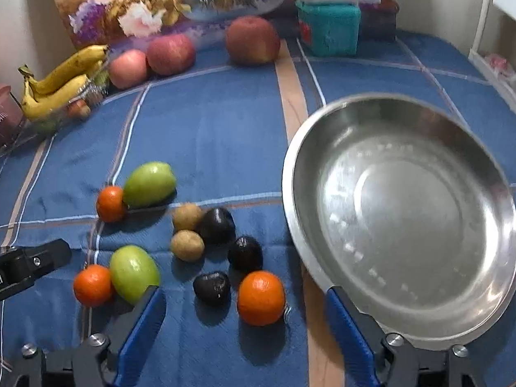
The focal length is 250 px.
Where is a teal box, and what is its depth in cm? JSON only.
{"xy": [329, 26], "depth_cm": 24.7}
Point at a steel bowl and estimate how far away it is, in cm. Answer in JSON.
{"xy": [400, 208], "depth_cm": 18.7}
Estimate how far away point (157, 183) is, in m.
0.21
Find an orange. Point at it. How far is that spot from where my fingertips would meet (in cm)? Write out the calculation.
Where the fingertips would meet: pixel (244, 292), depth: about 12.9 cm
Orange: pixel (261, 297), depth: about 14.9 cm
Forward = object depth - fingertip depth = 14.9 - 12.9 = 2.0 cm
Right of the fingertips: about 1.0 cm
Down from the fingertips: about 0.9 cm
Total distance = sqrt(forward^2 + right^2 + down^2) = sqrt(2.0^2 + 1.0^2 + 0.9^2) = 2.4 cm
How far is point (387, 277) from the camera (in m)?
0.17
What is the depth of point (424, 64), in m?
0.27
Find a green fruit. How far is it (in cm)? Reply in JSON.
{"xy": [133, 269], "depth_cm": 17.2}
